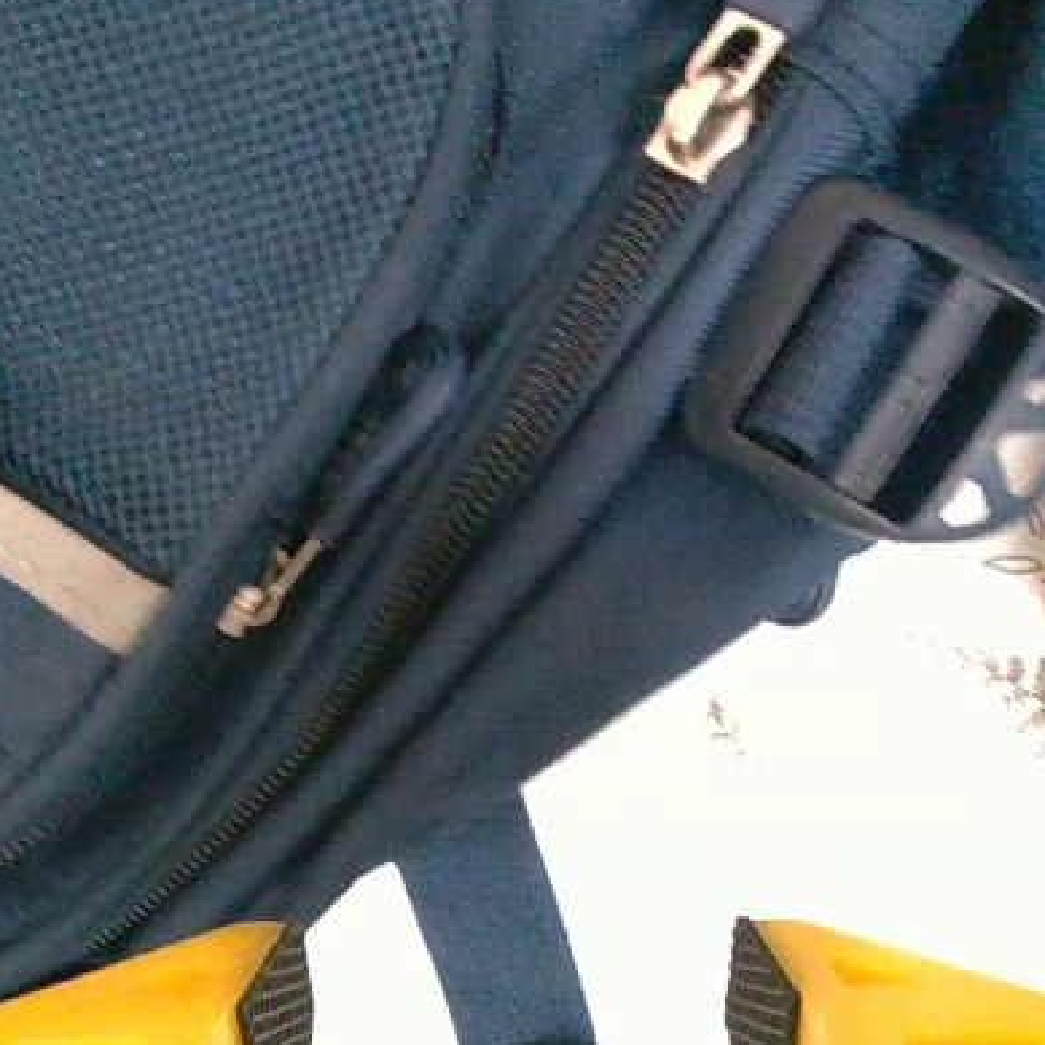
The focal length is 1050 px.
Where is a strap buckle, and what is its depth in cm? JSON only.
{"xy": [887, 380], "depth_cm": 11.3}
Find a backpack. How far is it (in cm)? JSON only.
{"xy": [321, 522], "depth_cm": 12.7}
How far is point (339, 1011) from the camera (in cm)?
17.2
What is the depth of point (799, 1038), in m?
0.07
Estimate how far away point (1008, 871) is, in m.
0.15
